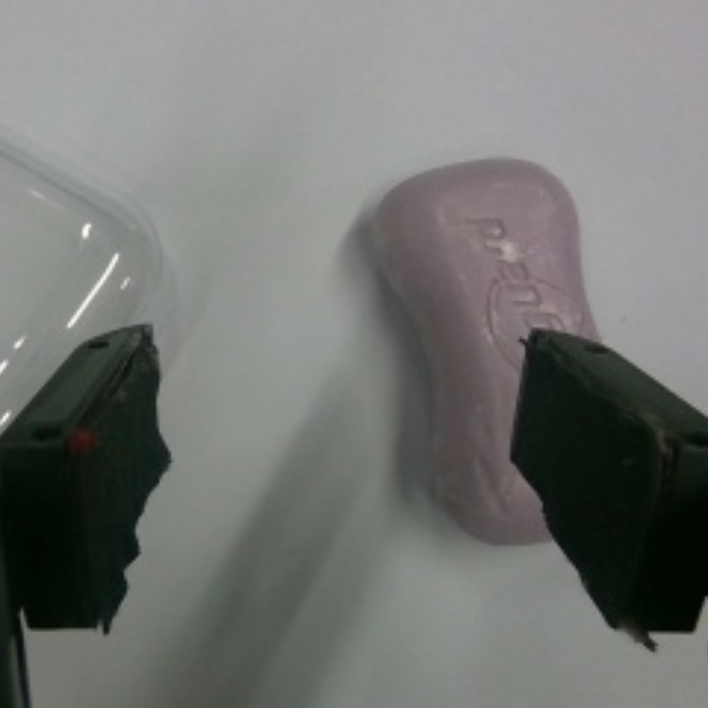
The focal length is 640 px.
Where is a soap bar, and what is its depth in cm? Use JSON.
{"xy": [491, 340], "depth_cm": 14.2}
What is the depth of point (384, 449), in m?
0.166
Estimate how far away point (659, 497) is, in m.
0.070
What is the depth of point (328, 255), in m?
0.179
